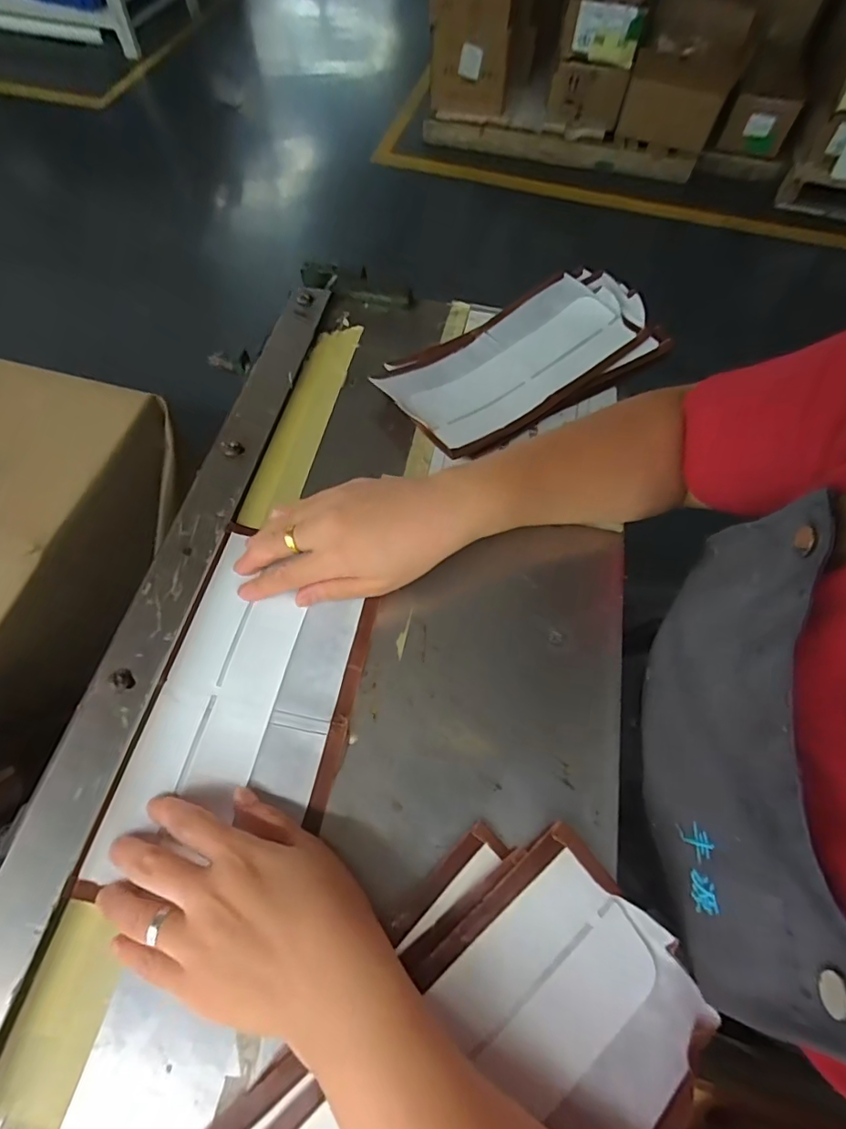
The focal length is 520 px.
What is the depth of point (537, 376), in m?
0.432
